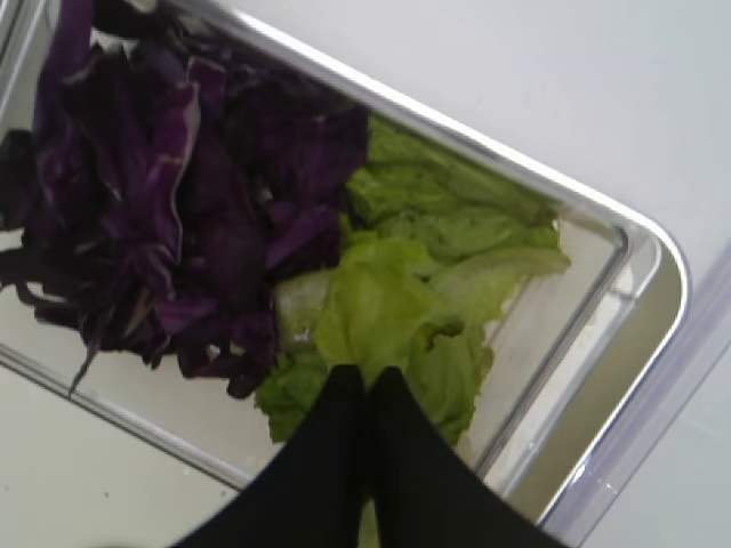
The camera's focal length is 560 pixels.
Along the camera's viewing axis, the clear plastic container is 0.214 metres out.
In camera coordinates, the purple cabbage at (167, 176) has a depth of 0.185 metres.
